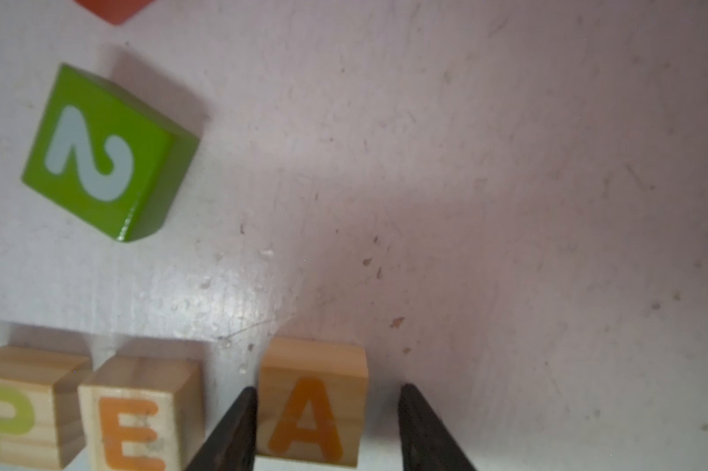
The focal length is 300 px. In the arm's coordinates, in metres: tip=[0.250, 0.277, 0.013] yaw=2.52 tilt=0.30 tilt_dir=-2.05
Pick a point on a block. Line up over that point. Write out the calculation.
Block: pixel (311, 420)
Going straight down, the gripper lands at: (336, 403)
Error right in the picture ≈ -0.006 m
Error up in the picture ≈ 0.005 m, after correcting for the viewing angle (in raw pixels, the point is below the landing spot)
Picture right, in the arm's axes = (cos(yaw), sin(yaw)) = (cos(2.52), sin(2.52)) = (-0.813, 0.582)
Picture up, in the arm's axes = (-sin(yaw), cos(yaw)) = (-0.582, -0.813)
Move = error right × picture right + error up × picture up = -0.006 × (-0.813, 0.582) + 0.005 × (-0.582, -0.813) = (0.002, -0.008) m
New position = tip + move = (0.250, 0.277) + (0.002, -0.008) = (0.252, 0.269) m
Length of the move = √(0.002² + (-0.008)²) = 0.008 m
Already lined up (within 0.02 m)? 0.008 < 0.02, so yes
